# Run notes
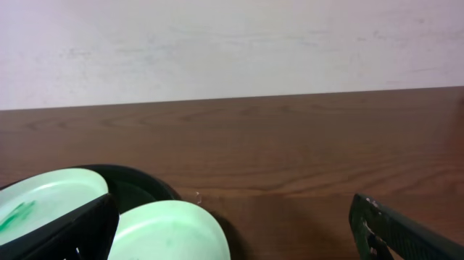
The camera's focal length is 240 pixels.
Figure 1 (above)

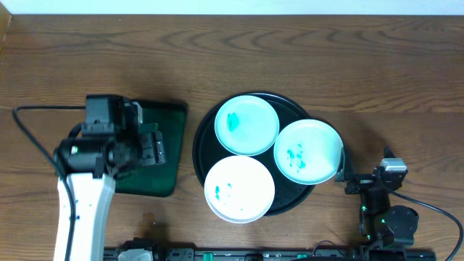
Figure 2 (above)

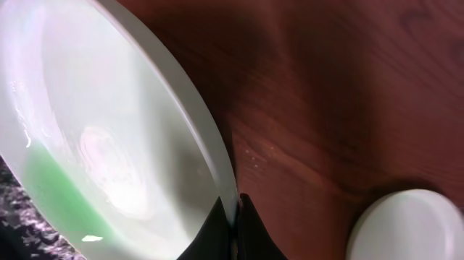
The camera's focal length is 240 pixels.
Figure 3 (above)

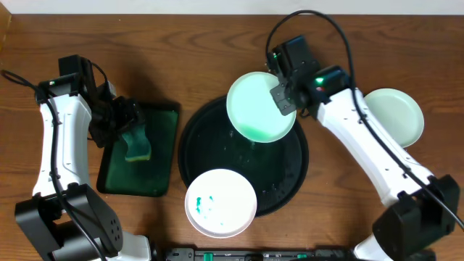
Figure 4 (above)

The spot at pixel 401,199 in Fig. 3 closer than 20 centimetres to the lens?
No.
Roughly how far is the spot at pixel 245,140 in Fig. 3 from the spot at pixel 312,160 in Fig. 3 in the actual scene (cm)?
9.3
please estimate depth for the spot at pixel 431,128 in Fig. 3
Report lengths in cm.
33.3
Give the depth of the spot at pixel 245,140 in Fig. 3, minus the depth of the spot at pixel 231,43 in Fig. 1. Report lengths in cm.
-25.4
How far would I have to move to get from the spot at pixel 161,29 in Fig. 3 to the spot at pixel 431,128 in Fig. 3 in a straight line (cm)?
38.7
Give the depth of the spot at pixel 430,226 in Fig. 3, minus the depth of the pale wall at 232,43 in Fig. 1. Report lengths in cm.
-20.7
